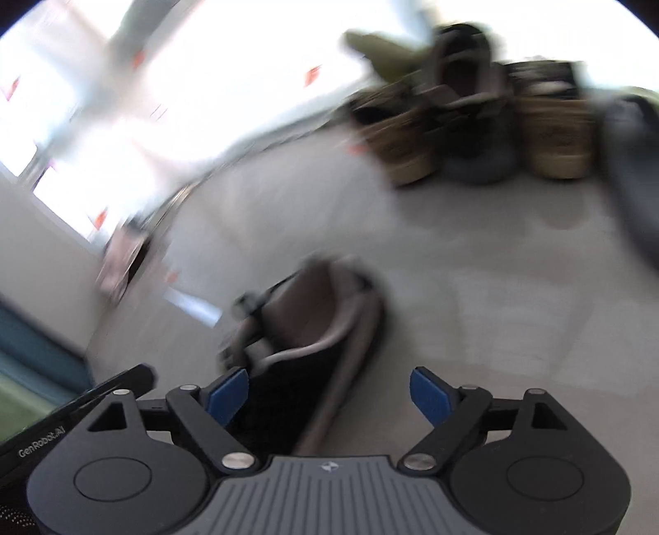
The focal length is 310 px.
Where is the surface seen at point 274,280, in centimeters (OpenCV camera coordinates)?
(-6.7, -2.2, 36.3)

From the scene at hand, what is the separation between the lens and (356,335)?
17.9 cm

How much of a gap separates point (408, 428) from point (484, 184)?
24.7 cm

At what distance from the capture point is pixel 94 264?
0.74 metres

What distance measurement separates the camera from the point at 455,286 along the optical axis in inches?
9.33

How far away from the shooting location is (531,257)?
21.1cm

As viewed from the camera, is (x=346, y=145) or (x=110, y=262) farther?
(x=110, y=262)

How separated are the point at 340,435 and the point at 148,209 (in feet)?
3.31

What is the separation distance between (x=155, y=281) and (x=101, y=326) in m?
0.33

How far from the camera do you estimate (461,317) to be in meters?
0.22

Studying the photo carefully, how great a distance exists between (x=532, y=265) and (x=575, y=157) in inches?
4.81

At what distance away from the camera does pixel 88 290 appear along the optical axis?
28.52 inches

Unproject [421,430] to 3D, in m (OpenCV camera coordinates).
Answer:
(0.062, 0.092, 0.191)

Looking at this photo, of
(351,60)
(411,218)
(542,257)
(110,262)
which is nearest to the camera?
(542,257)

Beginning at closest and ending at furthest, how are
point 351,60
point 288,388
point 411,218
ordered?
point 288,388 → point 411,218 → point 351,60

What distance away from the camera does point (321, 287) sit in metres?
0.20

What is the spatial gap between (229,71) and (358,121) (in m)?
0.46

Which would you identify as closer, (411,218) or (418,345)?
(418,345)

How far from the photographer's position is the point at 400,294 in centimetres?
26.1

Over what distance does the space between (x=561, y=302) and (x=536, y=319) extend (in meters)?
0.03

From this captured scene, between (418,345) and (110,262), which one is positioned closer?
(418,345)

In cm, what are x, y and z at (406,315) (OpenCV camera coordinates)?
(6.2, 1.4, 24.7)

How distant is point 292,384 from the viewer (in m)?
0.17
